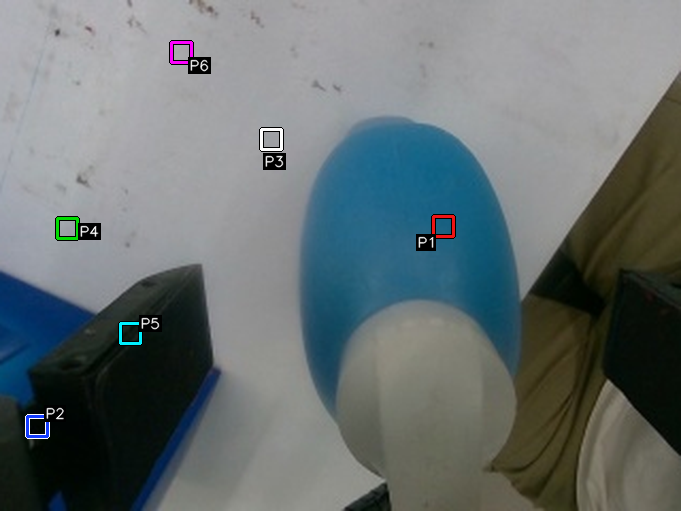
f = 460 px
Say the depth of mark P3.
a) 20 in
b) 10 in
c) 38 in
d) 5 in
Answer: b
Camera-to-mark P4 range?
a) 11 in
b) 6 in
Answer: a
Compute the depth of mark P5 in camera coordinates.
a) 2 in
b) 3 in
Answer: b
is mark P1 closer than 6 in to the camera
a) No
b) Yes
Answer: b
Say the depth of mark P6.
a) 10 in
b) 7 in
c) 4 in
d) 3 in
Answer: a
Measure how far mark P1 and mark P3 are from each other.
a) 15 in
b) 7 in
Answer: b
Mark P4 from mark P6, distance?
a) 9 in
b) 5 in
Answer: b
